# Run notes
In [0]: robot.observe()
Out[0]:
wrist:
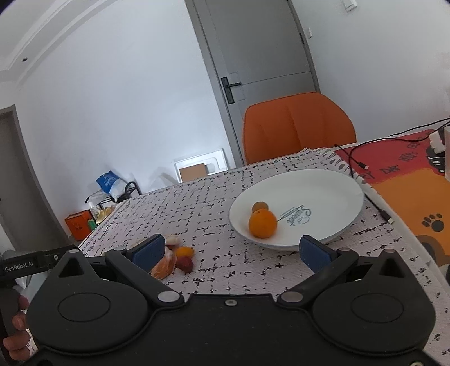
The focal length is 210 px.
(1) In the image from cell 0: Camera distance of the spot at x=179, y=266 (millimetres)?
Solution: 272 mm
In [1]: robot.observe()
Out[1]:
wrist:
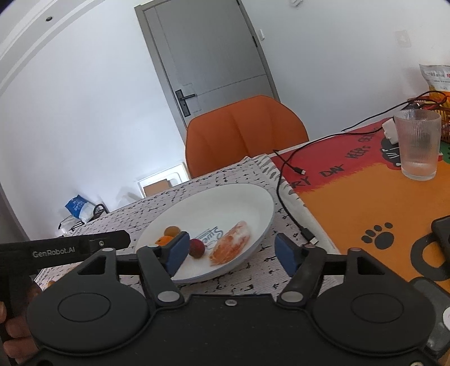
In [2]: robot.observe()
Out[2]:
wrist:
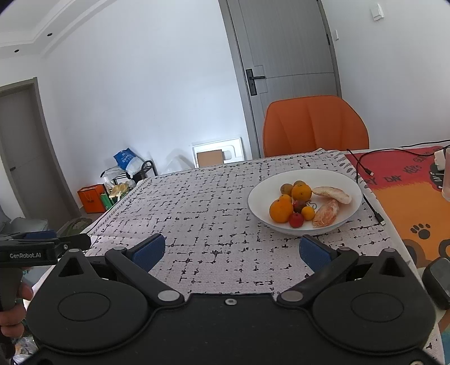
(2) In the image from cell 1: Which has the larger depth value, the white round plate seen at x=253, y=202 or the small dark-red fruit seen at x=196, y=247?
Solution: The white round plate
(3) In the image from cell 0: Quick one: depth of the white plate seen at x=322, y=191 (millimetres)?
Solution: 332 mm
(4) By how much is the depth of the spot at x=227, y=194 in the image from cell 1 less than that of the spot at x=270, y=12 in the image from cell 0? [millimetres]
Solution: 949 mm
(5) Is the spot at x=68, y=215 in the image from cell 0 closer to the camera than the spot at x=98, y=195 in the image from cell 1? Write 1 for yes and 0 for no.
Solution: 0
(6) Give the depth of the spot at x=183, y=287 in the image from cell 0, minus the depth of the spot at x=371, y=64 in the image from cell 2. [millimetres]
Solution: -639 mm
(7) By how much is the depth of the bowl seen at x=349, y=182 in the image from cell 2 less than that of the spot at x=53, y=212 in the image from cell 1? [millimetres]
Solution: 1410 mm
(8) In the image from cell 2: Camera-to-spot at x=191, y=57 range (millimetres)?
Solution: 1559 mm
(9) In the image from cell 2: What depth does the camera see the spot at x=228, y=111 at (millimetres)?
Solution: 1745 mm
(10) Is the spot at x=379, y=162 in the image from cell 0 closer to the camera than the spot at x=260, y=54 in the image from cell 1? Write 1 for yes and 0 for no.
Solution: 1
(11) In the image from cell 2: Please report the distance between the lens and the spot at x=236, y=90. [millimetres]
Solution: 1654 mm
